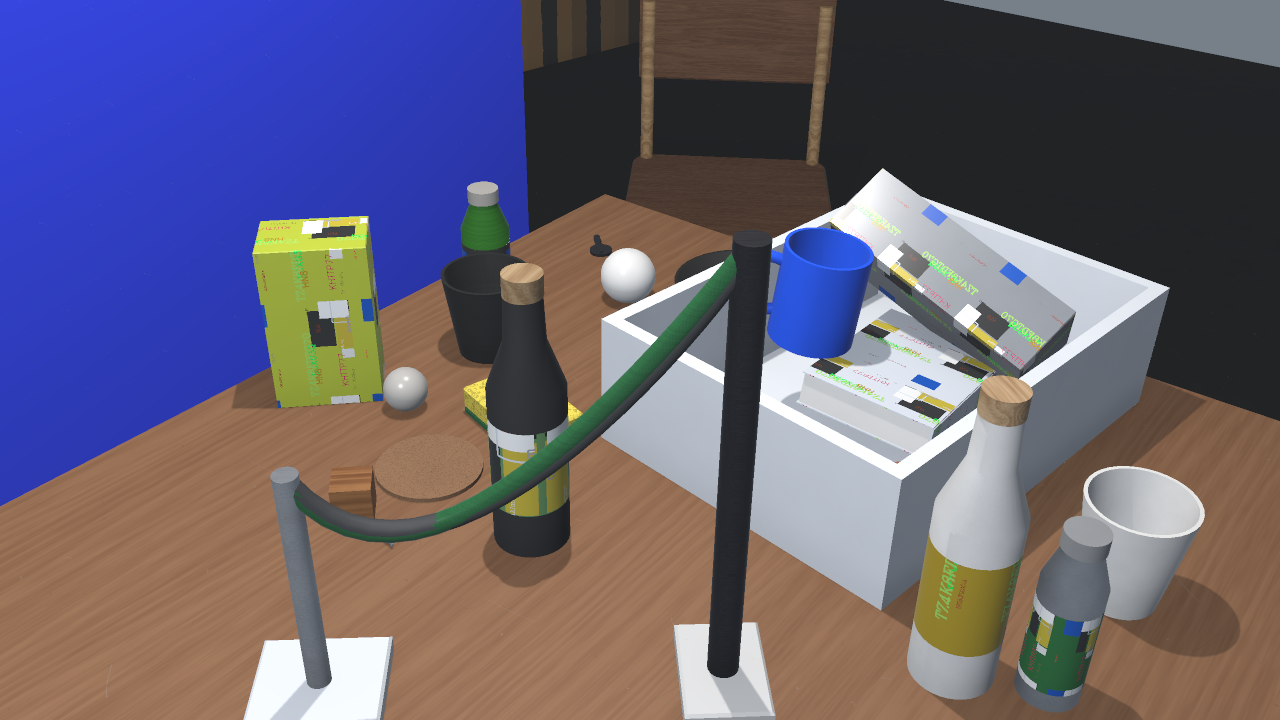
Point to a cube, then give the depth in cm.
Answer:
(353, 490), 97.1 cm

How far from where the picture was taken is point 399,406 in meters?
1.10

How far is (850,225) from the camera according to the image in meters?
1.10

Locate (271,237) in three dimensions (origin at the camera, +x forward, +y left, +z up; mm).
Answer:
(1065, 315, 105)

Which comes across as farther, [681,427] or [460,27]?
[460,27]

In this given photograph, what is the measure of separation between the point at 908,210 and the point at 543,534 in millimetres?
433

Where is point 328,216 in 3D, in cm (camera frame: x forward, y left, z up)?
(136.5, 34.1, 15.7)

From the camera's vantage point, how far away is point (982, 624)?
80.4 cm

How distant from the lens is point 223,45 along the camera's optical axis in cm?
118.6

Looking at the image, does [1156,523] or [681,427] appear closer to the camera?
[1156,523]

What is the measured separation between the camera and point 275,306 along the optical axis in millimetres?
1069

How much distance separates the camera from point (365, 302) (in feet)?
3.54

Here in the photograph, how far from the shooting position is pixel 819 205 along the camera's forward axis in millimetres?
2657

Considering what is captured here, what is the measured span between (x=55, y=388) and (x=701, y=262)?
2.130ft

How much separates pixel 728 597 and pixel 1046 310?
418mm

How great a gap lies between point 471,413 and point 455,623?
25.9cm

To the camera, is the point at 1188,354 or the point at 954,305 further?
the point at 1188,354

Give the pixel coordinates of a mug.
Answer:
(818,293)

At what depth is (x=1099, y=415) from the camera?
108.9cm
